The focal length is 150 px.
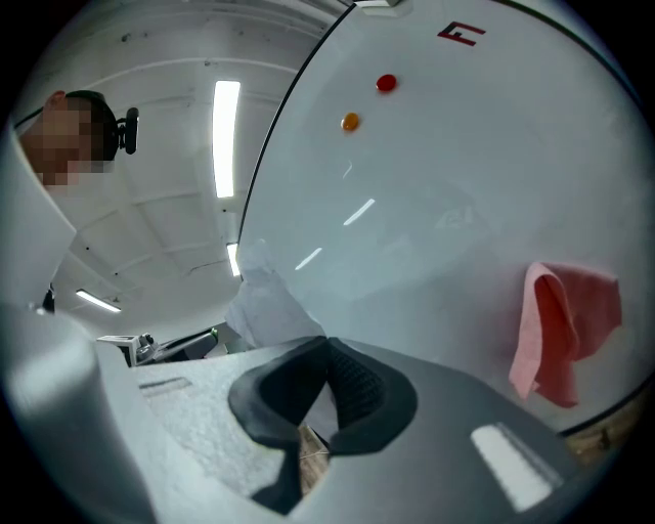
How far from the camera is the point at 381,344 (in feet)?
0.712

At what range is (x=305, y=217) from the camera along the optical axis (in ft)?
1.015

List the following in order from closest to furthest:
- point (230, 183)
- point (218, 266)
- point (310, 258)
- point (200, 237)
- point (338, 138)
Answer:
point (338, 138)
point (310, 258)
point (230, 183)
point (200, 237)
point (218, 266)

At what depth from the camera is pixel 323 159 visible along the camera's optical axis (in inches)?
9.78

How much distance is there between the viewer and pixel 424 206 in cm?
15.4

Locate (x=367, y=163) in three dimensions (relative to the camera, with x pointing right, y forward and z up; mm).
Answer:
(55, 192, 136)

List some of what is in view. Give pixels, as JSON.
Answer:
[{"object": "paper", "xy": [268, 301]}]

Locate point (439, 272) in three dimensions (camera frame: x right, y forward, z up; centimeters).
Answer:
(12.5, 15.2, -1.4)

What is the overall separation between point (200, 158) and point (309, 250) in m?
2.738

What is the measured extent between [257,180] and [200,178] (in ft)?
8.342

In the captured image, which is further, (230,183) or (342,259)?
(230,183)

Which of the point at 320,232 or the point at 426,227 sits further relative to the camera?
the point at 320,232

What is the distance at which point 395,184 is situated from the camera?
172 millimetres

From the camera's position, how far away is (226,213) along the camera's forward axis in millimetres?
2703

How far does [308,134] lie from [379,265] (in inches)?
11.57

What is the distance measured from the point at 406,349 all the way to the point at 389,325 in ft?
0.141

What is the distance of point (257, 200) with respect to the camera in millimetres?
485

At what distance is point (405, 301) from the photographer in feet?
0.605
